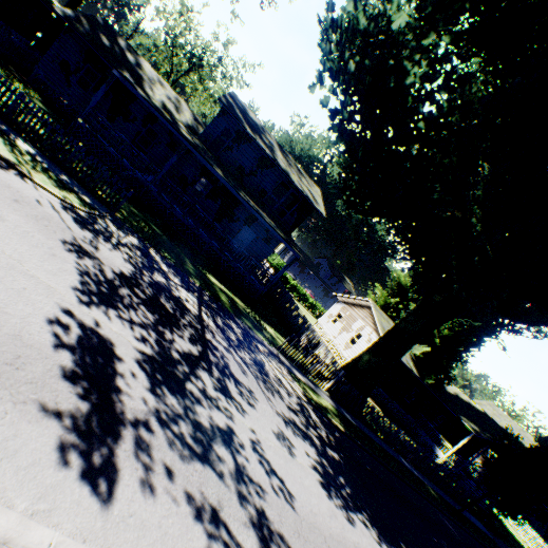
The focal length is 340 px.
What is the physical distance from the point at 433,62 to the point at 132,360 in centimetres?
1532

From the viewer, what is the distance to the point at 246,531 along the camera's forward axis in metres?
5.76

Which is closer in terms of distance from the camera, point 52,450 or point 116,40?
point 52,450

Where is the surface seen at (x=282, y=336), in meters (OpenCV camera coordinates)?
(0.47, 4.08, 21.84)

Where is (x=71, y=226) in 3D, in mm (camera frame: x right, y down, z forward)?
(-6099, -1414, 9772)

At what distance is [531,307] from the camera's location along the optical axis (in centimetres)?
2266

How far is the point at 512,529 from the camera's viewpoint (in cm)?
3818

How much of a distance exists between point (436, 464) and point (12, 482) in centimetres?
2534

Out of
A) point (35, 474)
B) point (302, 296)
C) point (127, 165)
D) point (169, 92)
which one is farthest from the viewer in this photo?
point (302, 296)

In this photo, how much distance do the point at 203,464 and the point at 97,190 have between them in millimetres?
11798

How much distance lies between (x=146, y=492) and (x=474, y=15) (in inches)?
736

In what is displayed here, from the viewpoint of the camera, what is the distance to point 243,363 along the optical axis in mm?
12174

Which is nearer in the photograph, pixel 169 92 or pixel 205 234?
pixel 205 234

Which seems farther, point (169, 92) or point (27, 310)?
point (169, 92)

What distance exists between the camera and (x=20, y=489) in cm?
348

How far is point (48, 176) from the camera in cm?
1115

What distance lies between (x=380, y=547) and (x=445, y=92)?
14.8 meters

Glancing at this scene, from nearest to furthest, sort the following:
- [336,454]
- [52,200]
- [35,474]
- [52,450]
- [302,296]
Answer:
1. [35,474]
2. [52,450]
3. [52,200]
4. [336,454]
5. [302,296]

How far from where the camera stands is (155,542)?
4.28 metres

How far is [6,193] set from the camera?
831cm

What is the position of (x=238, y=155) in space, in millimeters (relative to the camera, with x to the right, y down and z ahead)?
(-2778, -8761, 25445)

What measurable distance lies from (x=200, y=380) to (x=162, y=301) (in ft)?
10.8

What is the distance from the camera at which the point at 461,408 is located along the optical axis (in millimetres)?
34438
